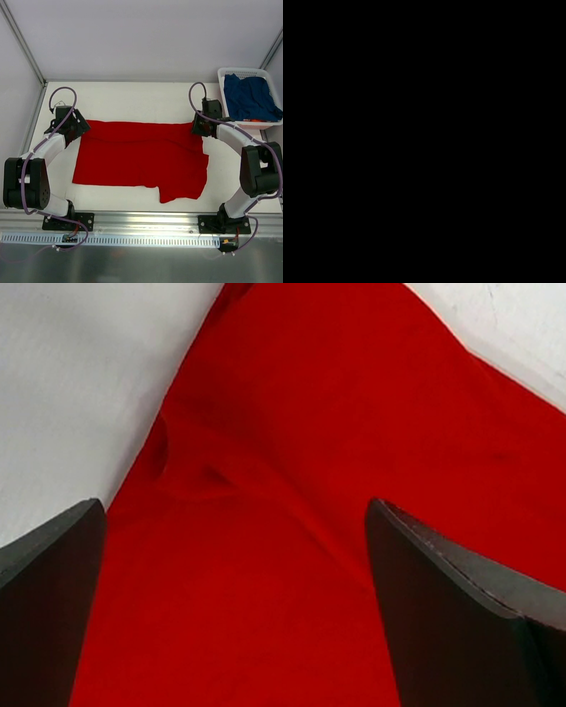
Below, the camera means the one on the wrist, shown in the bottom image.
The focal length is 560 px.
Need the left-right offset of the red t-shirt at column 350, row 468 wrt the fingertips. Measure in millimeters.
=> 48 millimeters to the right
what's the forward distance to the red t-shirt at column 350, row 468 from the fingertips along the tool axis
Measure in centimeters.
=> About 5.9 centimeters
